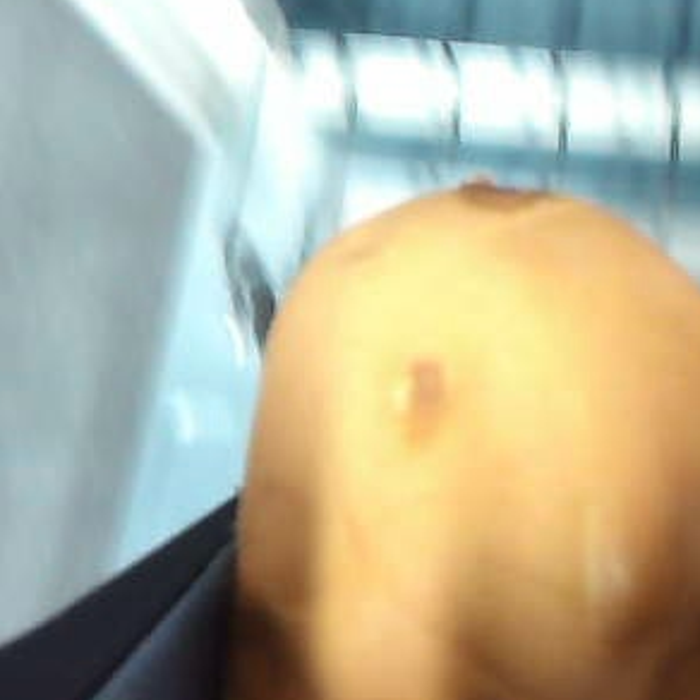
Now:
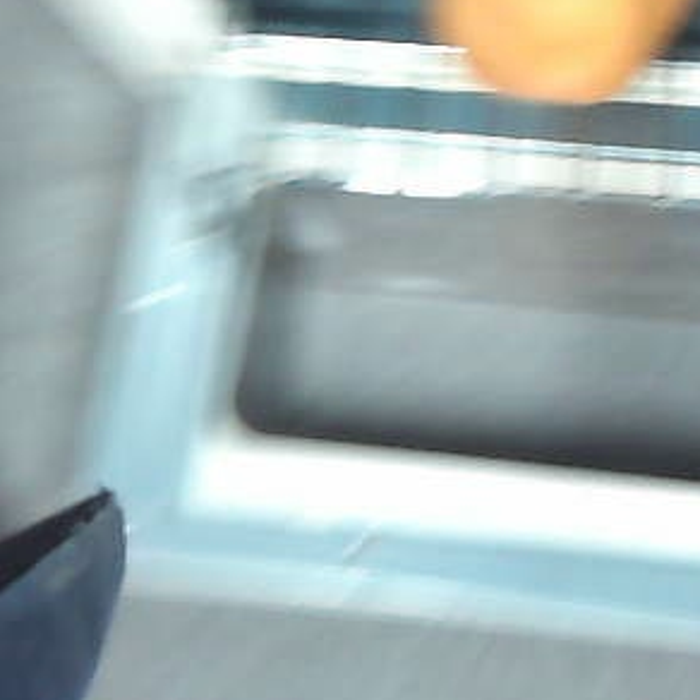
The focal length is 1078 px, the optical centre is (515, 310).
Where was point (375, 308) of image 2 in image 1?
hidden
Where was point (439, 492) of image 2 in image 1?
hidden
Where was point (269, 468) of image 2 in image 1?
hidden
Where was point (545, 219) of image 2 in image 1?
hidden
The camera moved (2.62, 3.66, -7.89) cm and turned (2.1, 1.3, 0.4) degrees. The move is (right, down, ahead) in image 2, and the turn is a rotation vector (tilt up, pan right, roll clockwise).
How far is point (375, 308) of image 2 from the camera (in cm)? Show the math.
Same point in image 1: hidden, so can't triangulate
Depth by eye ~ 36.6 cm
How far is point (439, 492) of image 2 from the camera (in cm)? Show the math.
Same point in image 1: hidden, so can't triangulate
Depth by eye ~ 34.7 cm
